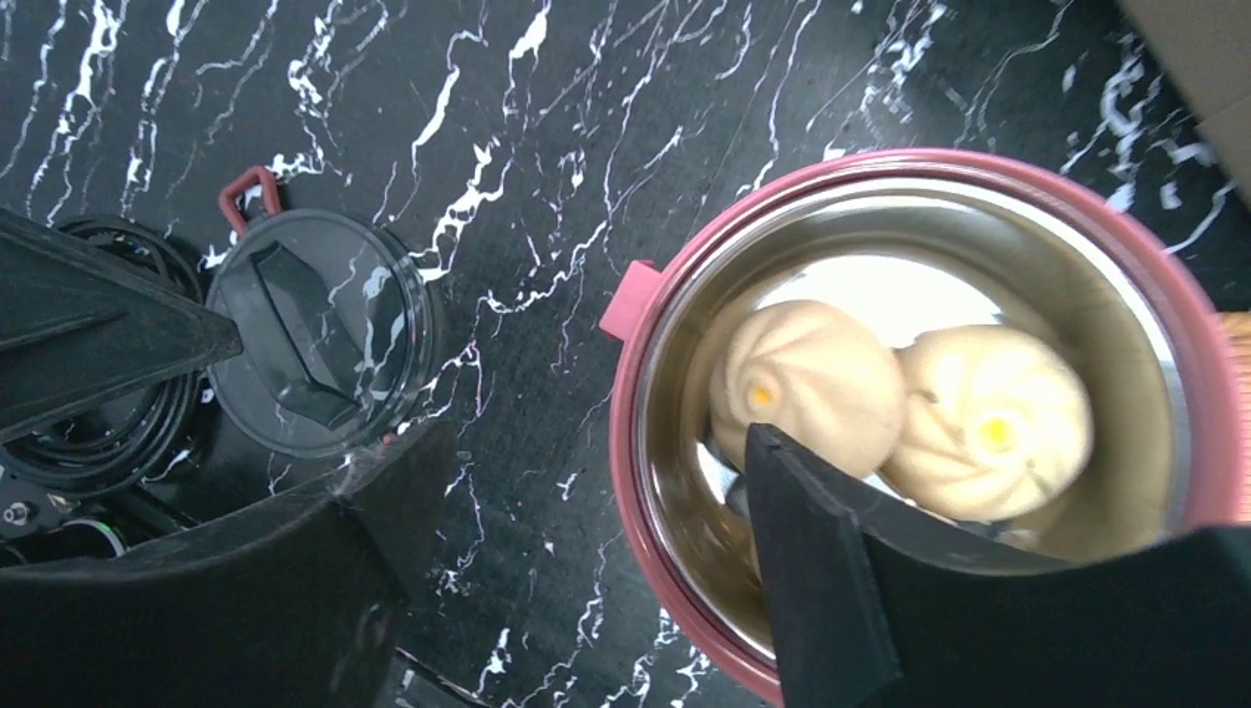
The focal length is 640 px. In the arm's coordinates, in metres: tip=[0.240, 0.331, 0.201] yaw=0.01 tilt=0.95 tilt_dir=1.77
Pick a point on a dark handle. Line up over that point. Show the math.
Dark handle: at (245, 283)
Spot straight below the gripper: (605, 433)
Error right in the image ~ -0.227 m
Error up in the image ~ 0.067 m
Image right, in the arm's axes = (cos(yaw), sin(yaw)) = (cos(0.01), sin(0.01)) = (1.000, 0.010)
Image up, in the arm's axes = (-sin(yaw), cos(yaw)) = (-0.010, 1.000)
Move = error right * image right + error up * image up = -0.227 * (1.000, 0.010) + 0.067 * (-0.010, 1.000) = (-0.228, 0.065) m
Goal = tip + move = (0.240, 0.331) + (-0.228, 0.065) = (0.012, 0.396) m
Distance to move = sqrt((-0.228)**2 + 0.065**2) = 0.237 m
Already lined up (within 0.02 m)? 0.237 >= 0.02, so no
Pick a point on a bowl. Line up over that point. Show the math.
Bowl: at (936, 239)
Spot straight below the gripper: (605, 433)
Error right in the image ~ 0.087 m
Error up in the image ~ 0.053 m
Image right, in the arm's axes = (cos(yaw), sin(yaw)) = (cos(0.01), sin(0.01)) = (1.000, 0.010)
Image up, in the arm's axes = (-sin(yaw), cos(yaw)) = (-0.010, 1.000)
Move = error right * image right + error up * image up = 0.087 * (1.000, 0.010) + 0.053 * (-0.010, 1.000) = (0.086, 0.054) m
Goal = tip + move = (0.240, 0.331) + (0.086, 0.054) = (0.326, 0.385) m
Distance to move = sqrt(0.086**2 + 0.054**2) = 0.102 m
Already lined up (within 0.02 m)? 0.102 >= 0.02, so no
